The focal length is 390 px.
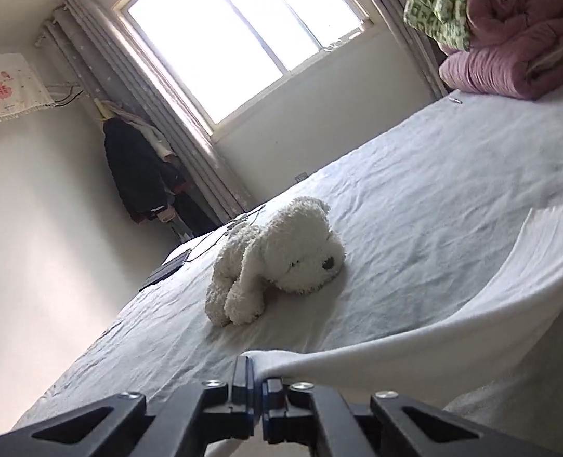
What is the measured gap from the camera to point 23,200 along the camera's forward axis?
5.991ft

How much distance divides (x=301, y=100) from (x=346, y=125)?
32.3cm

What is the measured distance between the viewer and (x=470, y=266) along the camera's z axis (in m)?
0.354

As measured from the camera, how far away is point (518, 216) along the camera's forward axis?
36.9cm

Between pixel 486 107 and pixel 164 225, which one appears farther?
pixel 164 225

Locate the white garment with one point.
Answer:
(510, 303)

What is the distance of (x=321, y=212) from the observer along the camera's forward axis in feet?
1.834

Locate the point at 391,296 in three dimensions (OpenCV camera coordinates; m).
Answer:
(0.117, 0.070, 0.396)

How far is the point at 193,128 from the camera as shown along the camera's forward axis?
2498 mm

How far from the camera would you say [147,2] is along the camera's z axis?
2422 millimetres

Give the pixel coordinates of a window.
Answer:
(245, 17)

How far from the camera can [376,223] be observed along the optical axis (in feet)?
2.049

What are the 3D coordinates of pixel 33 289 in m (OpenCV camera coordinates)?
(-1.252, 0.278, 1.656)

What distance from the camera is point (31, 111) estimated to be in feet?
6.631

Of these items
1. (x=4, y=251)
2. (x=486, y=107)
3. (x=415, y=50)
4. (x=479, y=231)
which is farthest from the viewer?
(x=415, y=50)

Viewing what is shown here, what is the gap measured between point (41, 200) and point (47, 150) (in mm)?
398

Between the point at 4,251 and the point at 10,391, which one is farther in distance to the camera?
the point at 4,251

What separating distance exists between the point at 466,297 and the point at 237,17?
2590 mm

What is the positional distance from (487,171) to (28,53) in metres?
3.186
